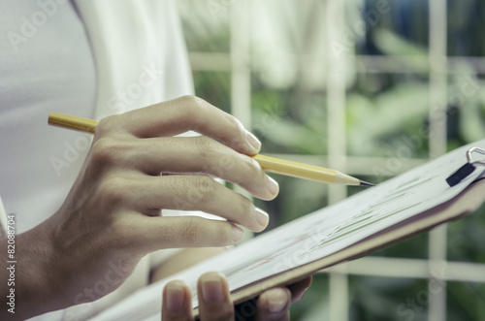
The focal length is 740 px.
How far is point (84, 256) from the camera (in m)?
0.38
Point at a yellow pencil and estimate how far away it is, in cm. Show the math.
Location: (261, 158)
Opposite edges: (48, 117), (371, 184)
Span in pixels = √((371 − 48)² + (184 − 117)²) = 330 px
Actual span ≈ 17.5 cm
Distance = focal length × actual span / span in pixels = 740 × 17.5 / 330 = 39.2 cm
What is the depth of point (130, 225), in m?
0.36
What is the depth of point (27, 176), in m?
0.48
